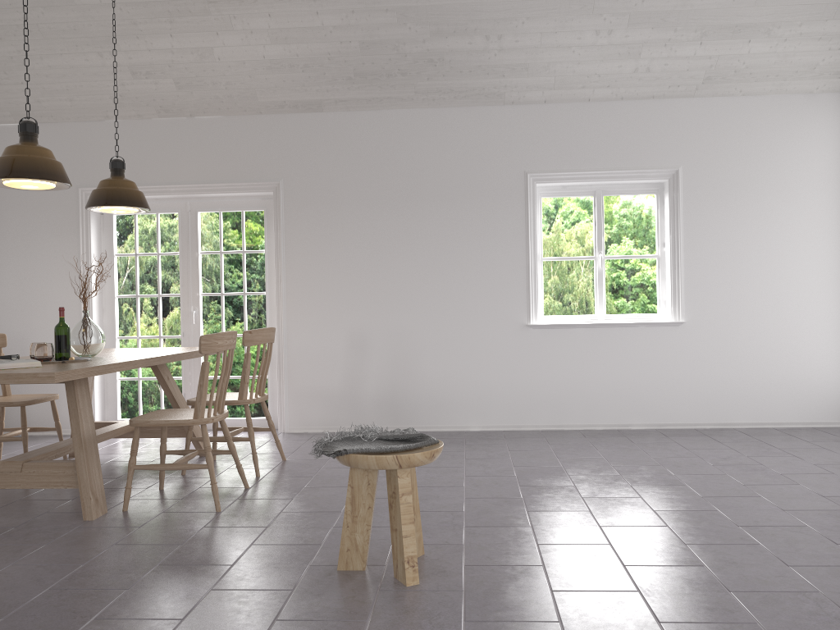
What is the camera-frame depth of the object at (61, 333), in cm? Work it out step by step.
Opposite edges: (62, 307), (62, 360)
Actual size across the line of sight ≈ 30.4 cm
Apparent size = 360 - 307 = 53 px
Focal length ≈ 730 px
Depth = focal length × actual size / apparent size = 730 × 30.4 / 53 = 418.7 cm
